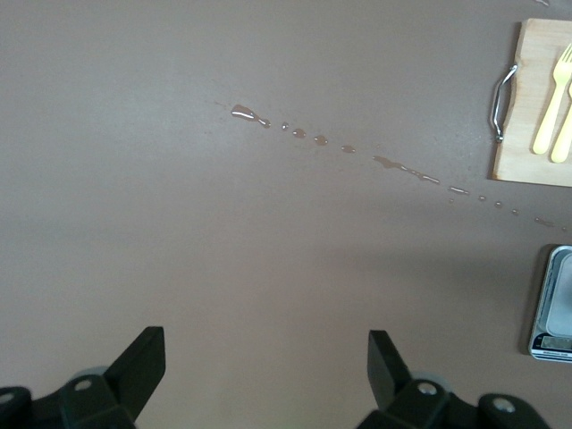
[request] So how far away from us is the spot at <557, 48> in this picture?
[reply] Around 51.4 cm.
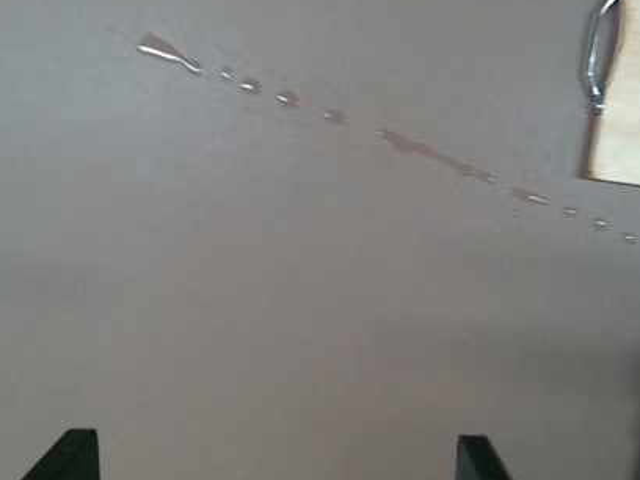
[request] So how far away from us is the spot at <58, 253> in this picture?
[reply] Around 60.2 cm.
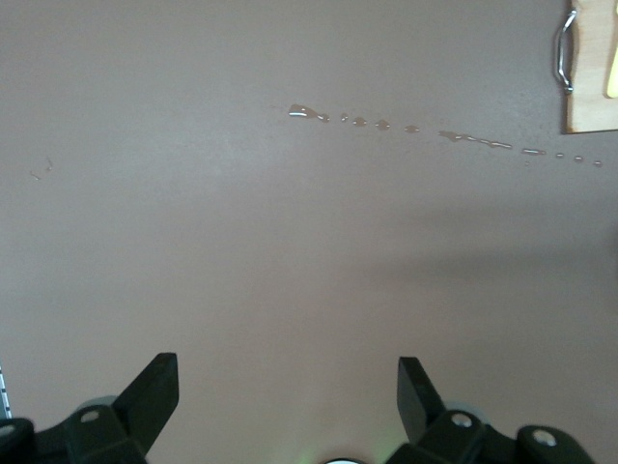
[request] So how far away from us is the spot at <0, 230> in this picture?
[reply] Around 67.6 cm.
